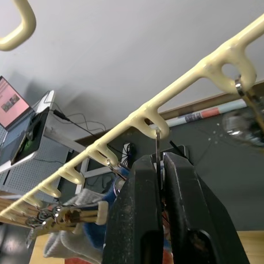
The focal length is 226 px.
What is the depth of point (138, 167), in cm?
8.2
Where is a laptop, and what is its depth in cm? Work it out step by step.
Position in the image: (12, 120)
Edge pixels: (1, 76), (15, 155)
Span in pixels = sqrt((15 - 1)**2 + (155 - 76)**2) = 80 px
Real span ~ 41.7 cm
Distance from the camera = focal length * real span / span in pixels = 226 * 41.7 / 80 = 117.8 cm
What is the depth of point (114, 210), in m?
0.067
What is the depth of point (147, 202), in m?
0.066
